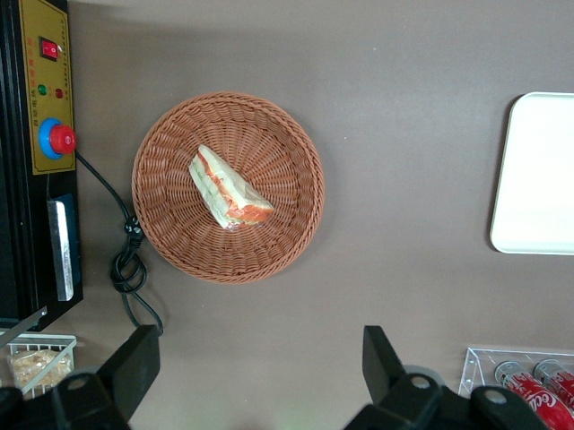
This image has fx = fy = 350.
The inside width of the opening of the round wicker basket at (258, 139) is 27 centimetres.
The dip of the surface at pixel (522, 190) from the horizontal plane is 1 degree.
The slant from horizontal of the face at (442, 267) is 0 degrees.
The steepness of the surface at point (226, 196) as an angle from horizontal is 43 degrees.
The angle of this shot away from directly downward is 11 degrees.
